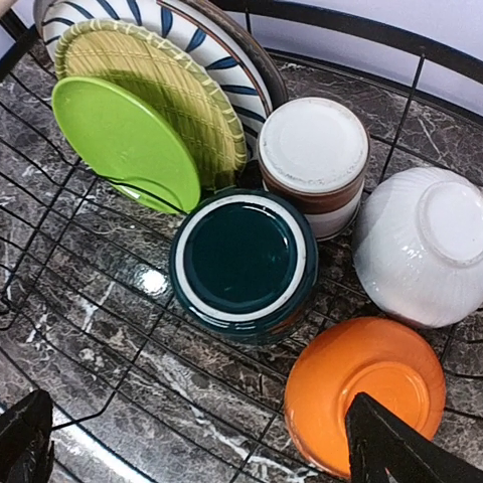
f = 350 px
[request] right of the claw: the dish rack at (x=37, y=262)? Write 1 for yes and 0 for no.
[reply] 0
[request] How far past the fingertips, in the pointing direction, is the dish rack at (x=37, y=262)? (Unit: inches) A rough figure will do.
[reply] 10
[request] How far left or right should I steer the arm to line up with the lime-green plate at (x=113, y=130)? (Unit: inches) A rough figure will do.
[reply] 3 to the left
[request] Range to the orange bowl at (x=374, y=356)? (Unit: inches) A rough figure will do.
[reply] 7
